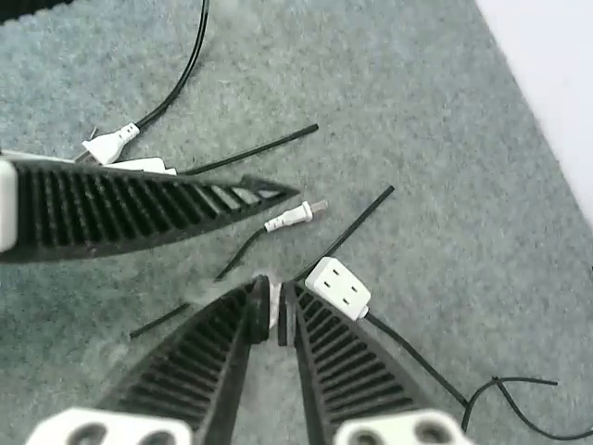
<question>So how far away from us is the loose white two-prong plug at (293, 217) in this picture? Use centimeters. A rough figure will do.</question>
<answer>34 centimeters.</answer>
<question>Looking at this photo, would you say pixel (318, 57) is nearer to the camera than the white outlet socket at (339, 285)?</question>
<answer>No.</answer>
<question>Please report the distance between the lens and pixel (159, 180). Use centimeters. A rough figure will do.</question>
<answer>10 centimeters.</answer>
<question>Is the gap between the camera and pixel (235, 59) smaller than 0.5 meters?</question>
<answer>Yes.</answer>
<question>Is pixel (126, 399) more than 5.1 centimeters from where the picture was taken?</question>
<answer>Yes.</answer>
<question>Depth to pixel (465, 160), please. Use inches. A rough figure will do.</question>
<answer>16 inches.</answer>
